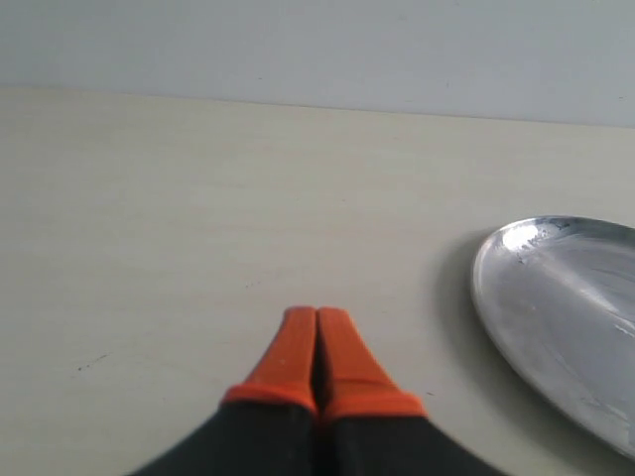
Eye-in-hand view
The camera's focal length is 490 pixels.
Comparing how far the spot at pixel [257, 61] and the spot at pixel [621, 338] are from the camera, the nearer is the spot at pixel [621, 338].
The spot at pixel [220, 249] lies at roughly 40 centimeters from the camera.
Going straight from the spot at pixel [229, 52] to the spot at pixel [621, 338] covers 51 centimeters.
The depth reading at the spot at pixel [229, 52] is 61 centimeters.
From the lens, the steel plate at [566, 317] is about 37 centimeters away.
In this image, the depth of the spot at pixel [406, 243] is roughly 43 centimeters.
